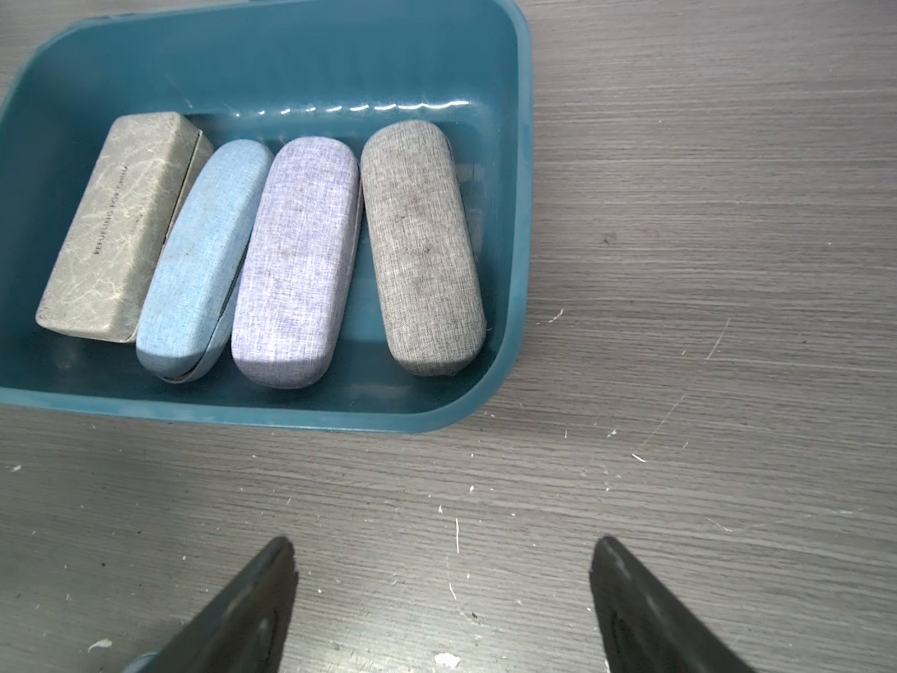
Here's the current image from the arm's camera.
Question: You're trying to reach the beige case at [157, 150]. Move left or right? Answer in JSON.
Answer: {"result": "left"}

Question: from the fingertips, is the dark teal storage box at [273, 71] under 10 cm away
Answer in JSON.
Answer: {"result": false}

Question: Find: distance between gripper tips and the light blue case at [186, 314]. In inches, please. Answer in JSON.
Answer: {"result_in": 8.2}

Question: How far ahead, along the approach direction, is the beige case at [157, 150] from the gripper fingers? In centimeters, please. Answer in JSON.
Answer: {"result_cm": 21.6}

